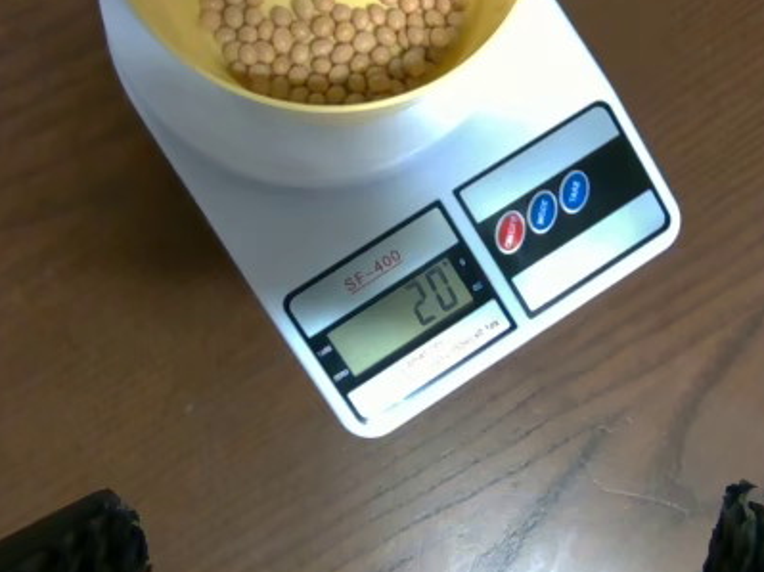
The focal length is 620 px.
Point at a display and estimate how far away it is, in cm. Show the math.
Location: (414, 308)
Edge pixels: (341, 355), (460, 278)
Size in pixels = √((460 - 341)² + (355 - 278)²) = 142 px
Actual size ≈ 5.1 cm
Distance = focal length · actual size / size in pixels = 620 · 5.1 / 142 = 22.3 cm
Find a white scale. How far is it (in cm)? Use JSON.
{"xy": [414, 266], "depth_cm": 22.5}
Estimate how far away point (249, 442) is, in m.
0.238
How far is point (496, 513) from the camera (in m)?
0.245
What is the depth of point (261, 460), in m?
0.238
